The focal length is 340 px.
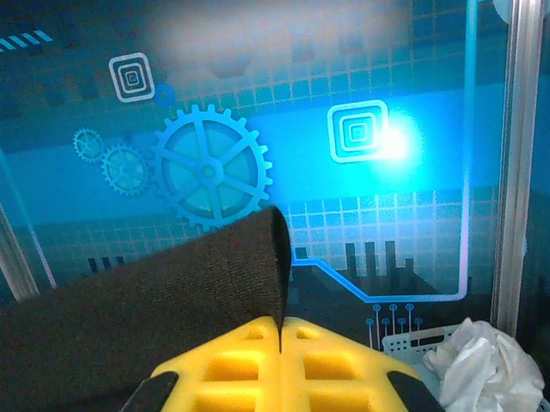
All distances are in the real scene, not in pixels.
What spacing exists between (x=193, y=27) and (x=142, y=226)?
46.4 centimetres

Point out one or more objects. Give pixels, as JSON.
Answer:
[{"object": "cloth", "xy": [172, 299]}]

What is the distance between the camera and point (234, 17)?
2.072ft

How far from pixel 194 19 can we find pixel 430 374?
0.871 m

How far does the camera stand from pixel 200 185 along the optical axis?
2.503 feet

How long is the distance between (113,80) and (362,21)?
0.519 m

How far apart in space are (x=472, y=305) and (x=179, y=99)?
2.553ft

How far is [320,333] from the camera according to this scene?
79 mm

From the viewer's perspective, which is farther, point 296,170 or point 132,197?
point 132,197

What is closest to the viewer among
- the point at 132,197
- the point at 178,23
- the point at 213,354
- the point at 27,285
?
the point at 213,354

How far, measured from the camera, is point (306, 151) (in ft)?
2.276

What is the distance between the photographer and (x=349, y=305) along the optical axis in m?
0.796

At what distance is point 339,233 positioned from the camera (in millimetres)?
740

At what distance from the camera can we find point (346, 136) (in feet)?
2.196

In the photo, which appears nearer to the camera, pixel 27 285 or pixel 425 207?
pixel 425 207

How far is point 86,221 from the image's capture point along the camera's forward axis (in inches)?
33.39

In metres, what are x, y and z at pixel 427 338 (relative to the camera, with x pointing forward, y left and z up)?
(0.746, -0.338, -0.289)

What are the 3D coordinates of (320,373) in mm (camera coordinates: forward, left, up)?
(72, -10, -36)
